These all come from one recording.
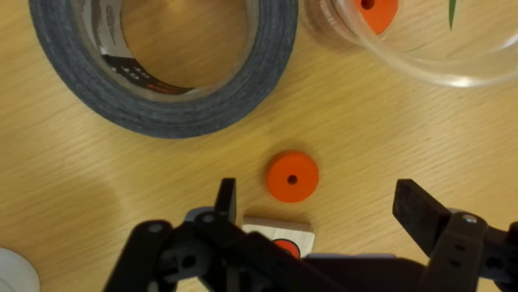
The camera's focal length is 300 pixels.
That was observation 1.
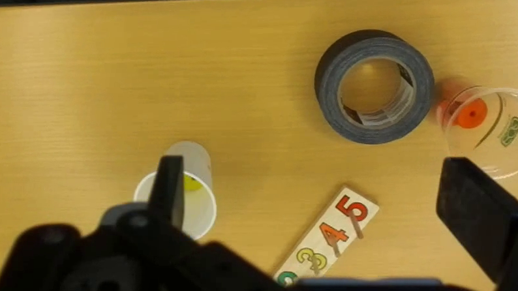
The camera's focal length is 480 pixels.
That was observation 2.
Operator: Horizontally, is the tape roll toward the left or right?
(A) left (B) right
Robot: (B)
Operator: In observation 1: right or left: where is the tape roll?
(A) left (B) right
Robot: (A)
